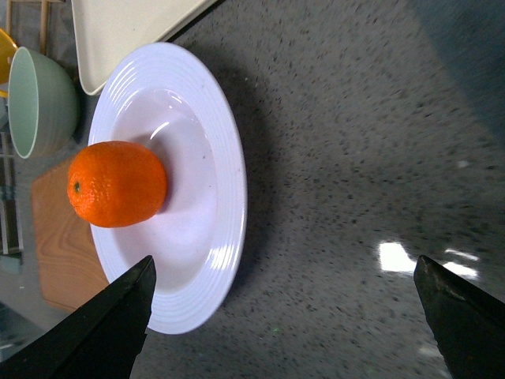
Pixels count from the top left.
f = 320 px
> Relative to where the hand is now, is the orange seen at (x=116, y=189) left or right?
left
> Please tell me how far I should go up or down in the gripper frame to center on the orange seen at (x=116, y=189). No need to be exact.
down by 4cm
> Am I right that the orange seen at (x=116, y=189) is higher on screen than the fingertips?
yes
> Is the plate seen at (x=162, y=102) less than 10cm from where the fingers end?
no
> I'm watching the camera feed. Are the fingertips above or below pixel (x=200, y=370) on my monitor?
above
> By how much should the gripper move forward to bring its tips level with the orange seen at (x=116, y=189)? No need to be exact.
13cm
